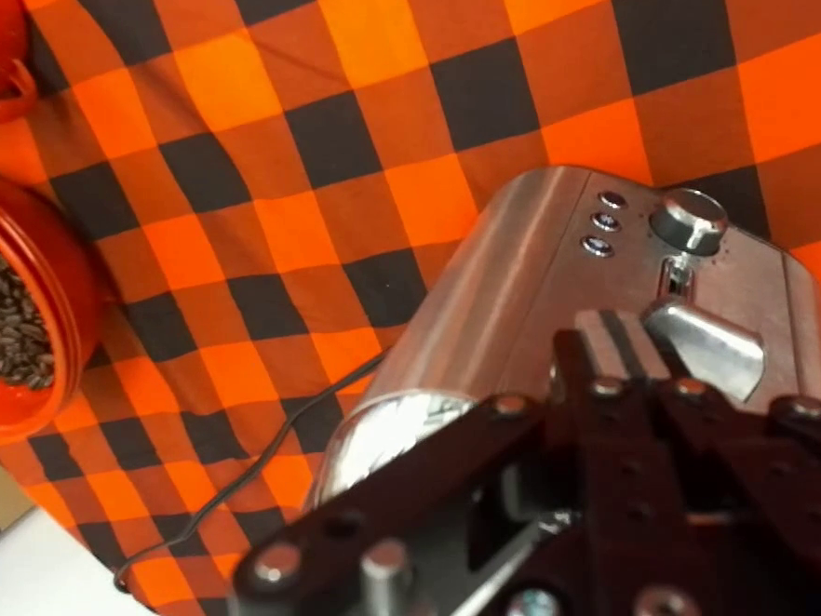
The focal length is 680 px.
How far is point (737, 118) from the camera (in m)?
0.283
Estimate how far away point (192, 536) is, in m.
0.503
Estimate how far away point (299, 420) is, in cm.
42.4
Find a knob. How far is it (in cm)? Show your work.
Location: (687, 221)
Edge pixels: (660, 205), (722, 237)
Size in the image = sqrt((722 - 660)^2 + (237 - 205)^2) = 70 px
Physical size: about 2.5 cm
Depth = focal length * physical size / size in the image = 680 * 2.5 / 70 = 24.3 cm
